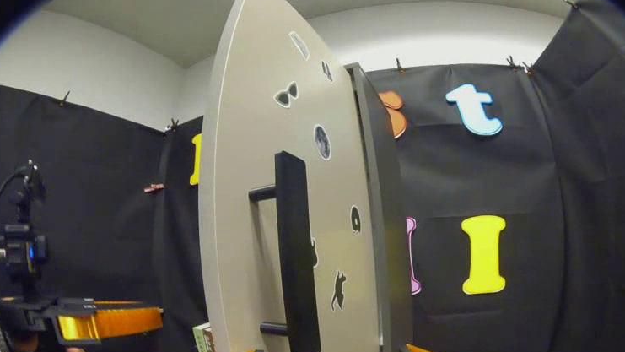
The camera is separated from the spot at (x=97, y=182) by 114.3 centimetres.
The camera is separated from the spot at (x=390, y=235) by 47.5 centimetres.
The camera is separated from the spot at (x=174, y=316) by 110.9 centimetres.
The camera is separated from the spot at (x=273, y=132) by 22.0 centimetres.
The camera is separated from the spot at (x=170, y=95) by 198.8 centimetres.
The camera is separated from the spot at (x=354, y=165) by 42.0 centimetres.
